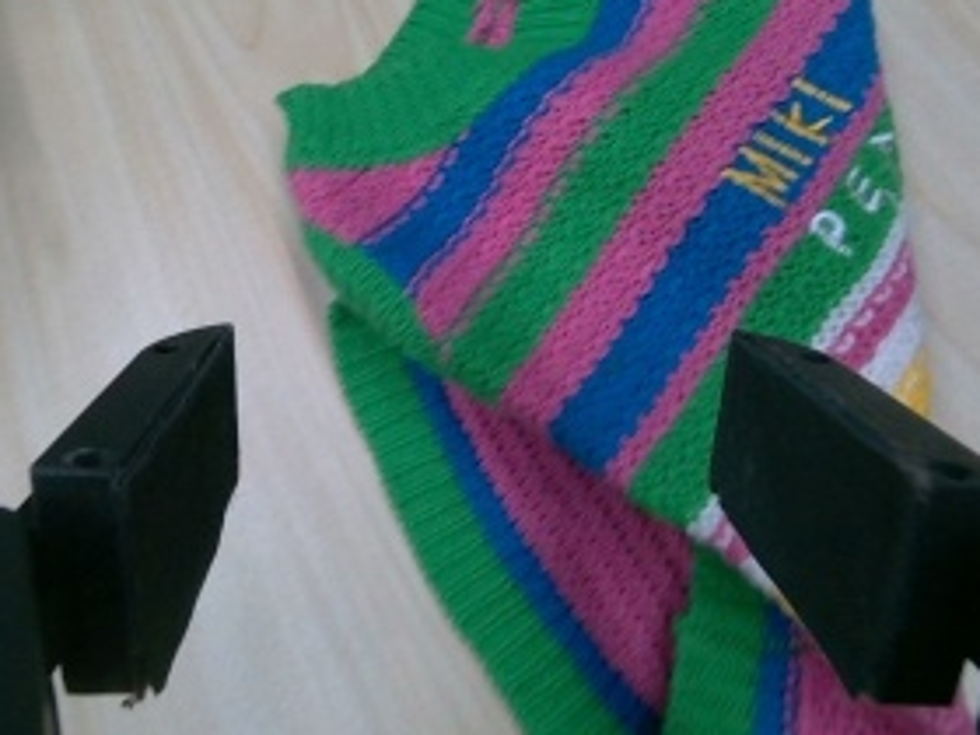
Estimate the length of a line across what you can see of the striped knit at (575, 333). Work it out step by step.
True span ≈ 13.3 cm
Edge pixels: (340, 362), (910, 292)
Span in pixels = √((910 - 340)² + (362 - 292)²) = 574 px
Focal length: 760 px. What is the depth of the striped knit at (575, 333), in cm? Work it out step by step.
Depth = focal length × true span / span in pixels = 760 × 13.3 / 574 = 17.6 cm
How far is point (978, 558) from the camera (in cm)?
6.8
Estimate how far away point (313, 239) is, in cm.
18.0
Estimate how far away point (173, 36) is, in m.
0.239
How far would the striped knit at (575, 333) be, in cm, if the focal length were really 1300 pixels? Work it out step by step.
Depth = focal length × true span / span in pixels = 1300 × 13.3 / 574 = 30.1 cm
